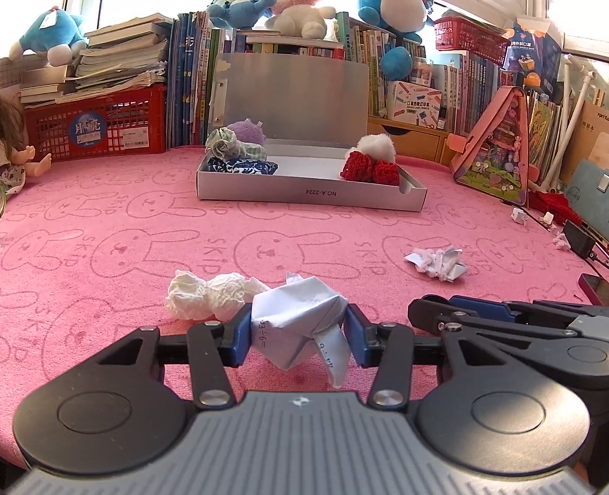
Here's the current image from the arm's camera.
- Which one's nearer, the surface at x=429, y=154 or the white tissue wad at x=208, y=296?
1) the surface at x=429, y=154
2) the white tissue wad at x=208, y=296
- 2
- What distance is the crumpled white paper ball at x=299, y=313 from the camera at?
1) 15.7 inches
2) 8.9 inches
3) 5.1 inches
4) 27.4 inches
- 3
- between the pink triangular toy at x=495, y=152 and the surface at x=449, y=152 which is further from camera
1) the surface at x=449, y=152
2) the pink triangular toy at x=495, y=152
- 1
- How much distance separates the camera from the surface at x=331, y=231?
1) 11.9 inches
2) 25.0 inches
- 1
- What's the depth of the red crate at x=94, y=125 in this frame?
1) 39.1 inches
2) 18.2 inches
- 2
- Determine whether the surface at x=329, y=185 is positioned at a distance of less than 30 inches from the camera.
1) No
2) Yes
- 2
- Tell me the distance from the viewpoint to the surface at x=289, y=51.
1) 28.9 inches
2) 41.2 inches
3) 14.2 inches
4) 20.3 inches
- 4
